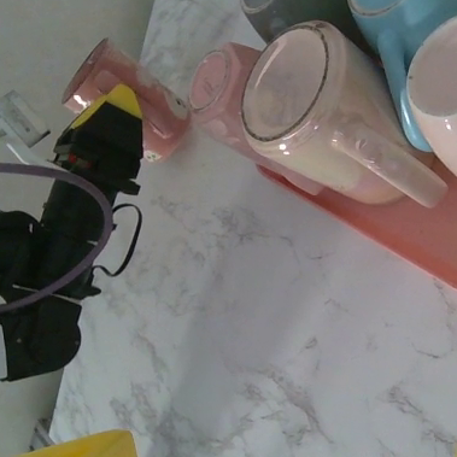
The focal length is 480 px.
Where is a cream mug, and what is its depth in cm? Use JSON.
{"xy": [318, 109], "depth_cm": 26.1}
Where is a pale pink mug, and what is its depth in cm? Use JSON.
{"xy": [106, 69], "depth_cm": 48.7}
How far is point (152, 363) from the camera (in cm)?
54.7
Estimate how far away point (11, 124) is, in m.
0.387
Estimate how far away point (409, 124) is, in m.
0.289
